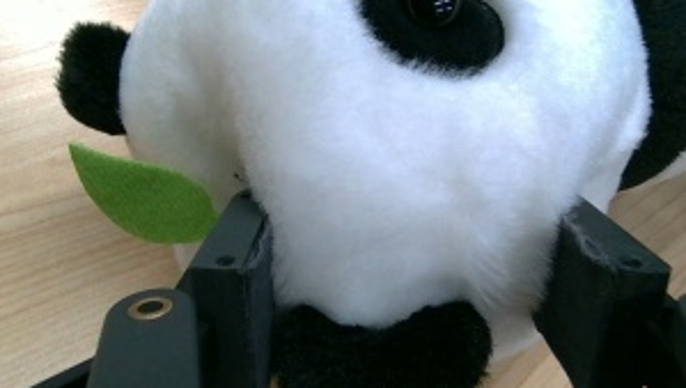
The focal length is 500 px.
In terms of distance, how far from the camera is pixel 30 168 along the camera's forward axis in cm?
16.5

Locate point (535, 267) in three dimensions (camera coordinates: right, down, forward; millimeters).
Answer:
(35, 13, 89)

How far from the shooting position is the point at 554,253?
0.089 meters

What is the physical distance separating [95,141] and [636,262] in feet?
0.560

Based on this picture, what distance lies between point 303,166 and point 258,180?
0.037 ft

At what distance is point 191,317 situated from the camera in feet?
0.224

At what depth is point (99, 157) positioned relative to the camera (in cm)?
10.0

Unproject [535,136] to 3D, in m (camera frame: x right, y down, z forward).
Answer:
(0.036, -0.011, 0.094)

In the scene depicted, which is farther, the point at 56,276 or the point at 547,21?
the point at 56,276

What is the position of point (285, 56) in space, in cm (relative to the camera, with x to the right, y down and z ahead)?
(-1.1, -2.5, 9.3)

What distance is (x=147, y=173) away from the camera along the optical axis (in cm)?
10.1

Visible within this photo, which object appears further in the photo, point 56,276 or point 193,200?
point 56,276

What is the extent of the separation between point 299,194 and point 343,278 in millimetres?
16

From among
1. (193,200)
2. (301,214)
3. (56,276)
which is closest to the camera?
(301,214)

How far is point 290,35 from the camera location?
9.3cm

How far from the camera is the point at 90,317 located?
5.55 inches

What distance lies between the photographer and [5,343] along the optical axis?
13.1 centimetres

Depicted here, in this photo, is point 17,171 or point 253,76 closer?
point 253,76

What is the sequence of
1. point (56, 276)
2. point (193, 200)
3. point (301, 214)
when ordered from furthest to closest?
point (56, 276)
point (193, 200)
point (301, 214)

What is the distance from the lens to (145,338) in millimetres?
64

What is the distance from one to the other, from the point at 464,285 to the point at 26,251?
0.428ft

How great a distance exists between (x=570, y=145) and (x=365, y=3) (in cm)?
4.5

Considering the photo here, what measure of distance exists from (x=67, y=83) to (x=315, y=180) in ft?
0.306
